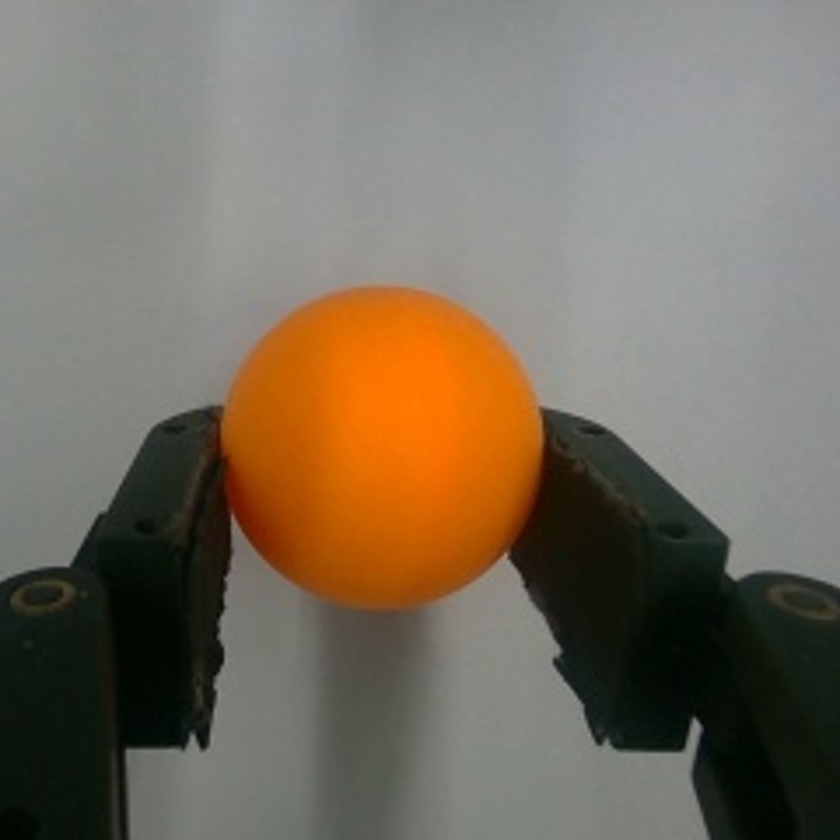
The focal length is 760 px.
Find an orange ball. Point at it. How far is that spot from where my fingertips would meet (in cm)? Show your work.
Where the fingertips would meet: at (372, 470), depth ≈ 11.4 cm
Orange ball: at (383, 432), depth ≈ 7.2 cm
Forward = object depth - fingertip depth = 7.2 - 11.4 = -4.2 cm
Right of the fingertips ≈ -0.3 cm
Down from the fingertips ≈ -0.6 cm
Distance = sqrt(forward^2 + right^2 + down^2) = sqrt((-4.2)^2 + (-0.3)^2 + (-0.6)^2) = 4.3 cm
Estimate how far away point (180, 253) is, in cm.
15.0
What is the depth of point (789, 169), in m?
0.143
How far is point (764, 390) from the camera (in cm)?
14.1
